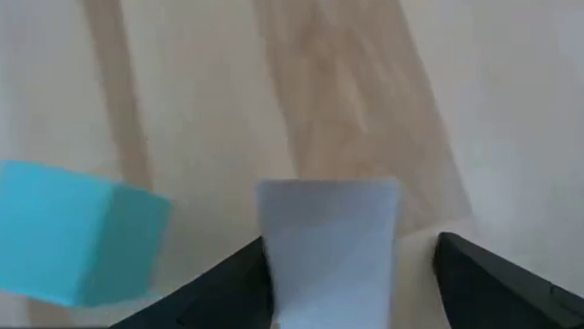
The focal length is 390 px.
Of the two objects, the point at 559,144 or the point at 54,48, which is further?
the point at 54,48

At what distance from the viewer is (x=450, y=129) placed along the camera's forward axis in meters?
0.113

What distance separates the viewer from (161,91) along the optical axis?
131 millimetres

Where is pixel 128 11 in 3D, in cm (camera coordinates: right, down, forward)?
(-5.5, -5.2, 14.0)

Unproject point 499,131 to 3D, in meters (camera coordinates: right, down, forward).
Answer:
(0.061, -0.010, 0.110)

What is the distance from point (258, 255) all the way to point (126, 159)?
6.3cm

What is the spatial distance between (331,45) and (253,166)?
46mm

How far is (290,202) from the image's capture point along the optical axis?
0.268 feet

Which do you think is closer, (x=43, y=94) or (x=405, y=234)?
(x=405, y=234)

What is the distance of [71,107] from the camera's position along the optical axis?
0.444 feet

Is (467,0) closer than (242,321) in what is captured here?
No

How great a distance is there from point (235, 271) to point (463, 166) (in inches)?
2.83

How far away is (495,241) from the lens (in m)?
0.103

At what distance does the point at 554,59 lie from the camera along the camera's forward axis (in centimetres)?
11.2

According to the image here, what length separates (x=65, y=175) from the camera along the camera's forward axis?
3.80 inches

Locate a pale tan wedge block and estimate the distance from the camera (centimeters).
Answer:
[330,269], 8.8 centimeters

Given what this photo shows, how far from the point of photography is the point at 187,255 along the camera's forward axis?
0.385 feet

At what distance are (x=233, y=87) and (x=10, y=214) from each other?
68 mm
